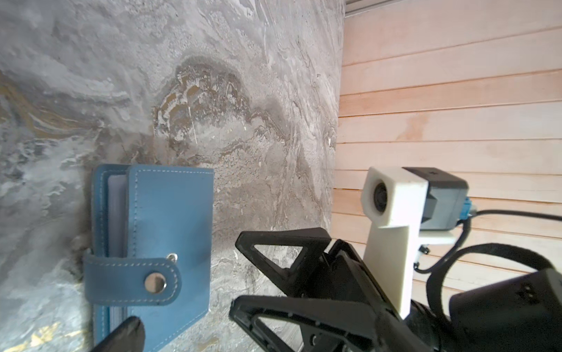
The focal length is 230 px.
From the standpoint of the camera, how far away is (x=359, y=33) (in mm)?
666

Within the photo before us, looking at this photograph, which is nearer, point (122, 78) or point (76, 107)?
point (76, 107)

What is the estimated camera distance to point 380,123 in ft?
2.134

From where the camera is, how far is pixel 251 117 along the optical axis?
9.93 inches

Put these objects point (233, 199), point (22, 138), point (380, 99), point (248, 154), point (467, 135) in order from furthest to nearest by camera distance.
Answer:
point (380, 99) > point (467, 135) > point (248, 154) > point (233, 199) > point (22, 138)

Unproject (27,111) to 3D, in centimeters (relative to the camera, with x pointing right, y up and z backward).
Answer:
(-10.9, 2.6, -9.1)

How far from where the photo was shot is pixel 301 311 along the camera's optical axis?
12.8 cm

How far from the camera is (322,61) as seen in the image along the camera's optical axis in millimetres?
467

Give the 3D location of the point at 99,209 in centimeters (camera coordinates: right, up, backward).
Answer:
(-9.4, -1.6, -11.1)

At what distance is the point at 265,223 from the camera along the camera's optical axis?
289 millimetres

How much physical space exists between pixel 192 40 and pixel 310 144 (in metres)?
0.287

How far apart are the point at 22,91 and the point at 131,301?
98mm

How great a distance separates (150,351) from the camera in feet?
0.408

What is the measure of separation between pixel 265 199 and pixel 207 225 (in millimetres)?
129

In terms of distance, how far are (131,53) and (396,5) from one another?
69.5cm

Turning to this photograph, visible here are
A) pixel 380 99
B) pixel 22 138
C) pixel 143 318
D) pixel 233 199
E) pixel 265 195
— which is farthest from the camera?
pixel 380 99

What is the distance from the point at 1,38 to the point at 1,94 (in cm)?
2.0

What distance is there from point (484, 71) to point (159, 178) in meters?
0.702

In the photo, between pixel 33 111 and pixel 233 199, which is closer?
pixel 33 111

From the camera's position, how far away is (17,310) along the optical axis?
8.7 cm

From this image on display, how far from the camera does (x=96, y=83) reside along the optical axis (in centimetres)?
11.6

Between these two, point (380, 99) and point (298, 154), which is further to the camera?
point (380, 99)

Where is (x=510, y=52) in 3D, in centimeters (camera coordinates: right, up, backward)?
(46.8, 23.4, -55.4)
